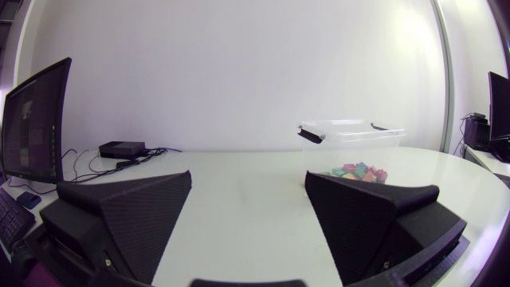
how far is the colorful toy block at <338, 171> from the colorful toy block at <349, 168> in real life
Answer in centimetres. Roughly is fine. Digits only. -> 3
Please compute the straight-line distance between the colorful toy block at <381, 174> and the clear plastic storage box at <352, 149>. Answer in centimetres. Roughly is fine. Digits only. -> 17
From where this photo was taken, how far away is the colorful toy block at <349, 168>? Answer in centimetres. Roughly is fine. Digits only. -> 35
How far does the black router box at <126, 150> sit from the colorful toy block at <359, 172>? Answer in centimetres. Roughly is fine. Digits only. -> 87
